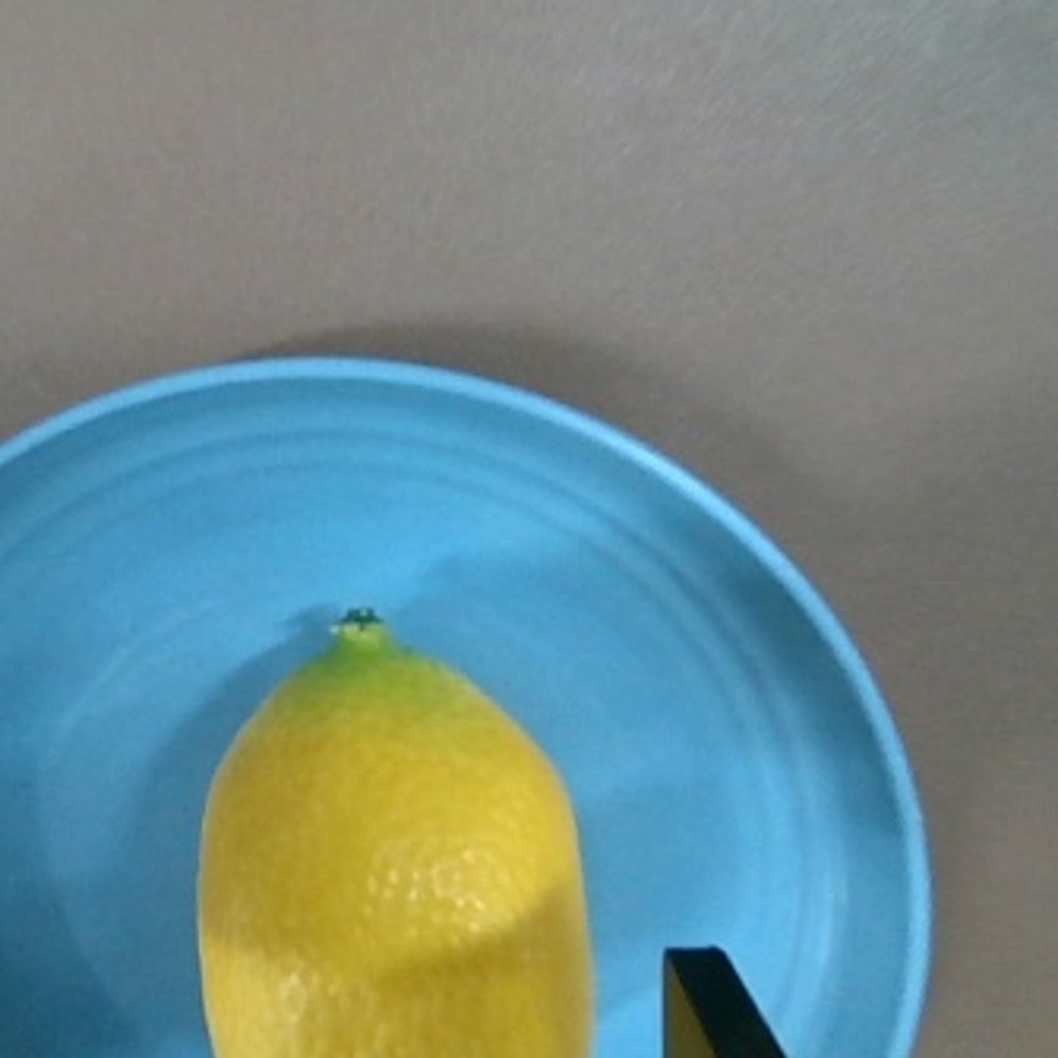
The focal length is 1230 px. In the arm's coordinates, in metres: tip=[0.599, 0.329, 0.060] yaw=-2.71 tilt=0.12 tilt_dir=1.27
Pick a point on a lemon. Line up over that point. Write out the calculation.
Lemon: at (390, 879)
Spot straight below the gripper: (306, 964)
Error right in the picture ≈ 0.010 m
Error up in the picture ≈ 0.011 m
Picture right, in the arm's axes = (cos(yaw), sin(yaw)) = (cos(-2.71), sin(-2.71)) = (-0.908, -0.418)
Picture up, in the arm's axes = (-sin(yaw), cos(yaw)) = (0.418, -0.908)
Move = error right × picture right + error up × picture up = 0.010 × (-0.908, -0.418) + 0.011 × (0.418, -0.908) = (-0.004, -0.014) m
New position = tip + move = (0.599, 0.329) + (-0.004, -0.014) = (0.595, 0.315) m
Distance to move = √((-0.004)² + (-0.014)²) = 0.015 m
Lined up already (within 0.02 m)? 0.015 < 0.02, so yes
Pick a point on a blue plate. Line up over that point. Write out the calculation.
Blue plate: at (23, 690)
Spot straight below the gripper: (306, 964)
Error right in the picture ≈ -0.057 m
Error up in the picture ≈ 0.020 m
Picture right, in the arm's axes = (cos(yaw), sin(yaw)) = (cos(-2.71), sin(-2.71)) = (-0.908, -0.418)
Picture up, in the arm's axes = (-sin(yaw), cos(yaw)) = (0.418, -0.908)
Move = error right × picture right + error up × picture up = -0.057 × (-0.908, -0.418) + 0.020 × (0.418, -0.908) = (0.060, 0.006) m
New position = tip + move = (0.599, 0.329) + (0.060, 0.006) = (0.659, 0.335) m
Distance to move = √(0.060² + 0.006²) = 0.060 m
Lined up already (within 0.02 m)? 0.060 ≥ 0.02, so no
